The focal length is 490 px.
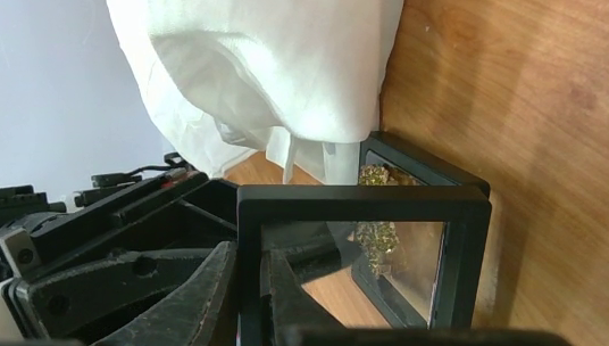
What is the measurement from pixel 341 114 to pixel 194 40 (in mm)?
55

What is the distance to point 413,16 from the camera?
0.181 meters

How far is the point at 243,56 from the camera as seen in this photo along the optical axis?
0.165m

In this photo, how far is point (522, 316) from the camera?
0.151 m

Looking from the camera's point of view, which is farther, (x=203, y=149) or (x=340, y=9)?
(x=203, y=149)

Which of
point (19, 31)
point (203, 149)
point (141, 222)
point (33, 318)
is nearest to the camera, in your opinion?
point (33, 318)

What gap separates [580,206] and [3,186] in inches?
35.49

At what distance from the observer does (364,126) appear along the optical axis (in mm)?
161

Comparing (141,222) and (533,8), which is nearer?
(533,8)

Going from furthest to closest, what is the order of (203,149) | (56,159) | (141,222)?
(56,159) > (203,149) > (141,222)

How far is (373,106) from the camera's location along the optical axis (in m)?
0.164

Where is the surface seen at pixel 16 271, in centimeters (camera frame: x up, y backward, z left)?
(-3.7, -17.2, 10.7)

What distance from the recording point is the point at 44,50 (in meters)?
0.733

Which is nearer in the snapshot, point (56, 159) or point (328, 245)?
point (328, 245)

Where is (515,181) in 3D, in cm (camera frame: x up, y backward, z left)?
(-0.3, -14.7, -6.1)

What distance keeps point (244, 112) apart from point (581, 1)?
0.402 feet

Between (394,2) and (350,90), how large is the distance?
0.154ft

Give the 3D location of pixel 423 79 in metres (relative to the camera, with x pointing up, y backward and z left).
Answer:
(0.033, -0.180, -0.042)

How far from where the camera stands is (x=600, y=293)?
0.413ft

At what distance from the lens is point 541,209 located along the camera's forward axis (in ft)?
0.459

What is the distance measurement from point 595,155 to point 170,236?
0.158m

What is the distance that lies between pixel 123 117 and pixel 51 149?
0.440ft

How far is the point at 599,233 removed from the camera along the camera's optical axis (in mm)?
124
